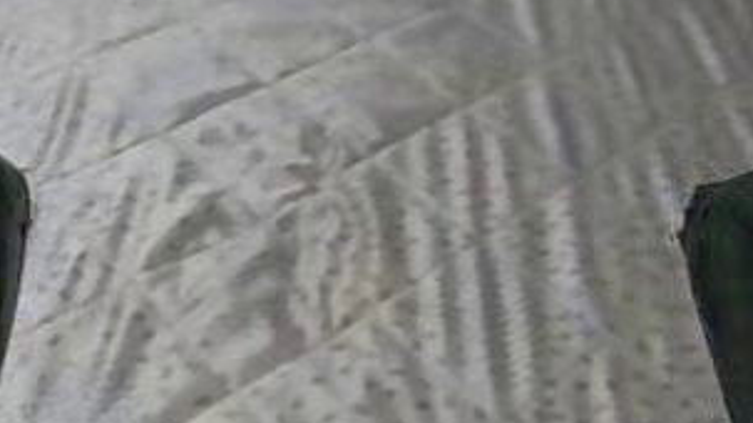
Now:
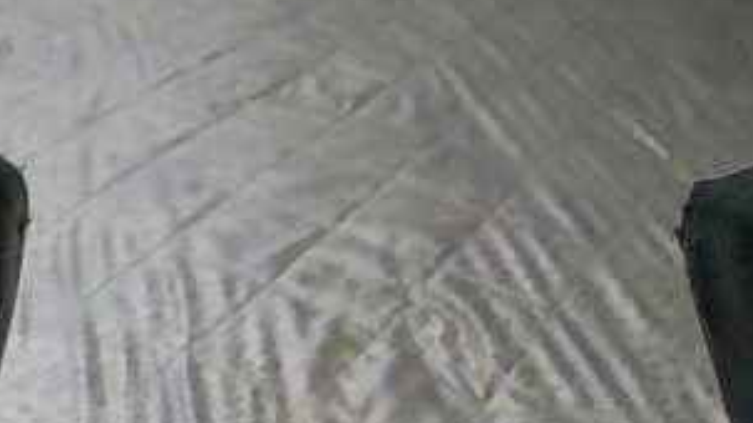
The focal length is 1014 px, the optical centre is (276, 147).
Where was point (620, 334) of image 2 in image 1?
[540, 287]
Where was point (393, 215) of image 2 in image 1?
[347, 83]
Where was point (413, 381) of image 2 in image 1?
[264, 286]
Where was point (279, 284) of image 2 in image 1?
[176, 136]
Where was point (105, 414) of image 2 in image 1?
out of view
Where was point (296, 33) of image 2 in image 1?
out of view
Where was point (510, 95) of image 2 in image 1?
out of view
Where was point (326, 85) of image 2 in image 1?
out of view
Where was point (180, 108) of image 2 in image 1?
out of view
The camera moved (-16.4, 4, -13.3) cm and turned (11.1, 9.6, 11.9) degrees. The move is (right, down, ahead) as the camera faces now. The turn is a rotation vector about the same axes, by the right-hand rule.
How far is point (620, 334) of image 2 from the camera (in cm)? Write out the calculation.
In image 1: (540, 287)
Lens distortion: small
Without the rotation = (540, 287) rotated by (-11.1, -9.6, -11.9) degrees = (416, 445)
Shift in x = 416 - 620 = -204 px
Pixels from centre = 416 - 276 = 140 px
Depth = (focal length * move right - pixels from centre * move ahead) / shift = (1014 * (-16.4) - 140 * (-13.3)) / (-204) = (-16629.6 - (-1862)) / (-204) = -14767.6 / (-204) = 72.4 cm
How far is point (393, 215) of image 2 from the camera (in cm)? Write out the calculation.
In image 1: (347, 83)
Lens distortion: small
Without the rotation = (347, 83) rotated by (-11.1, -9.6, -11.9) degrees = (183, 284)
Shift in x = 183 - 393 = -210 px
Pixels from centre = 183 - 276 = -93 px
Depth = (focal length * move right - pixels from centre * move ahead) / shift = (1014 * (-16.4) - (-93) * (-13.3)) / (-210) = (-16629.6 - 1236.9) / (-210) = -17866.5 / (-210) = 85.1 cm
